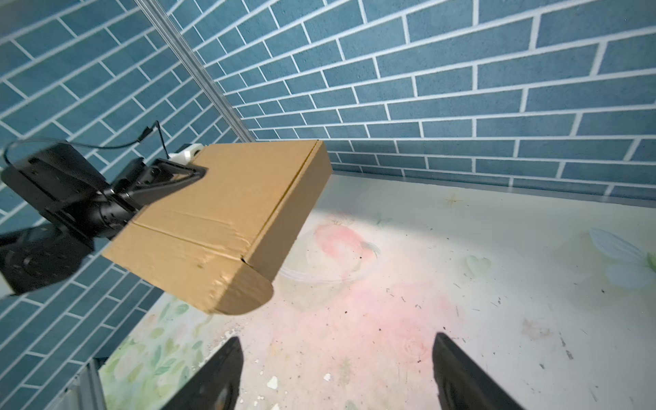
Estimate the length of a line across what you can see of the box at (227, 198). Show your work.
Real size ~ 18.3 cm
Opposite edges: (175, 296), (258, 142)
Size in the image = sqrt((258 - 175)**2 + (296 - 142)**2) = 175 px
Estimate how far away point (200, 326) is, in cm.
53.5
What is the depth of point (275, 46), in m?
0.50
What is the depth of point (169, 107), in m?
0.67
